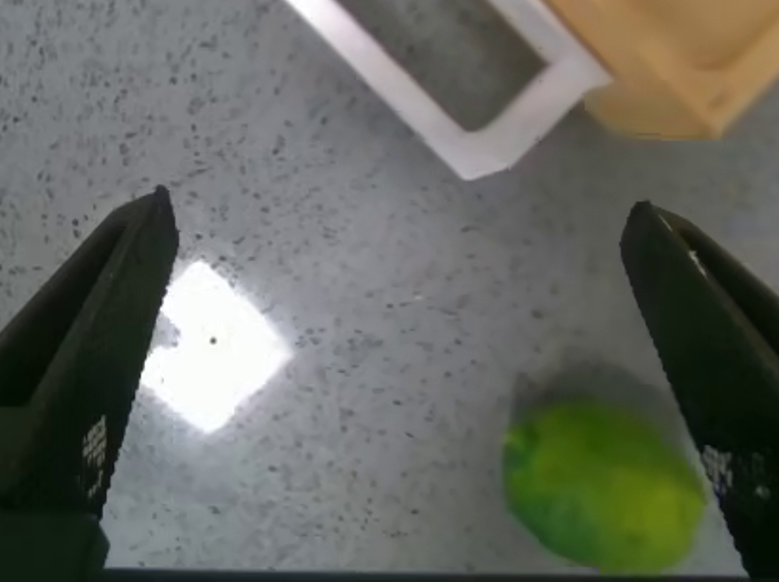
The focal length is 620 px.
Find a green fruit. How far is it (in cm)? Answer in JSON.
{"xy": [604, 489], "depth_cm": 22.5}
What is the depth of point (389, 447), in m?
0.281
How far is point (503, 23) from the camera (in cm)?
24.7
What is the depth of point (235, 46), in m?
0.248
